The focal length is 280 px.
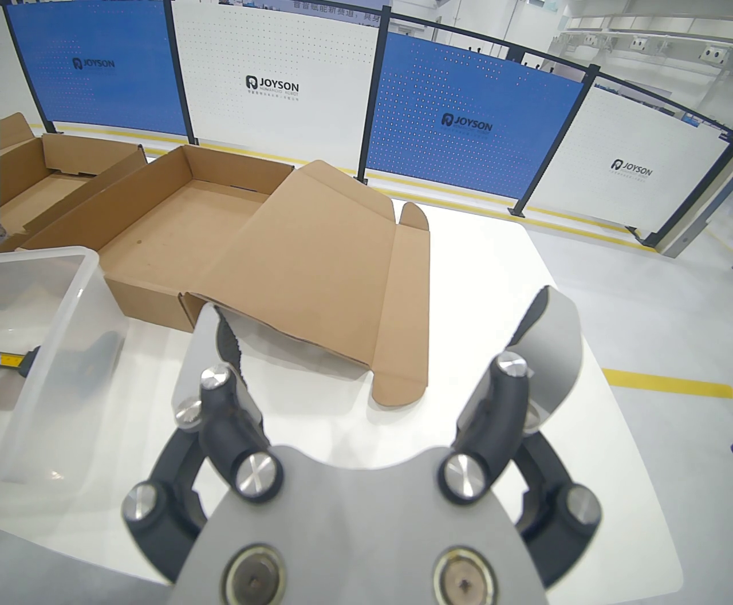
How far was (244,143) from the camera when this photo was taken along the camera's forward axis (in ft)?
7.651

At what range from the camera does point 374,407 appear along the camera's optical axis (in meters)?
0.282

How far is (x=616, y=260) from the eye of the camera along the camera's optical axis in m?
2.117

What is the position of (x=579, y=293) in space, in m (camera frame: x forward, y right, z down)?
(1.737, 1.395, 0.017)

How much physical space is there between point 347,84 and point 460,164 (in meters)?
1.088

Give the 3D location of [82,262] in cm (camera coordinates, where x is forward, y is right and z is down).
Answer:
(23.0, -25.2, -2.6)

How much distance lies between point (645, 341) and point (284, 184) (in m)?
2.144

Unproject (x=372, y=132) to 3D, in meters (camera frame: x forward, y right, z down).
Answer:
(2.178, 0.064, -1.275)

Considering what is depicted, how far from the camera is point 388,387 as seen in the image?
0.289 metres

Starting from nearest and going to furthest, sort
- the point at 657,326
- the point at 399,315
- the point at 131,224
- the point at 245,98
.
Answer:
the point at 399,315, the point at 131,224, the point at 657,326, the point at 245,98

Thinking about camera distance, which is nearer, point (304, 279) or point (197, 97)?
point (304, 279)

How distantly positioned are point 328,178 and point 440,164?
7.025ft

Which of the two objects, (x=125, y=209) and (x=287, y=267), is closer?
(x=287, y=267)

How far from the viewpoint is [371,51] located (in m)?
1.806

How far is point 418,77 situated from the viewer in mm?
1879

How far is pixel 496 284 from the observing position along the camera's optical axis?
447mm

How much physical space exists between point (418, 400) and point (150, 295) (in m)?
0.297

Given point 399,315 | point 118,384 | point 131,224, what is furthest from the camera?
point 131,224

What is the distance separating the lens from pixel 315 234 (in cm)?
39.2

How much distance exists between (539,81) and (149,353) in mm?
2569

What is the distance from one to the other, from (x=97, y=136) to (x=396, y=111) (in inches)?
102.39

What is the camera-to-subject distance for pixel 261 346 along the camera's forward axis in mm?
309

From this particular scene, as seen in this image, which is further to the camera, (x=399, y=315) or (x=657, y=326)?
(x=657, y=326)
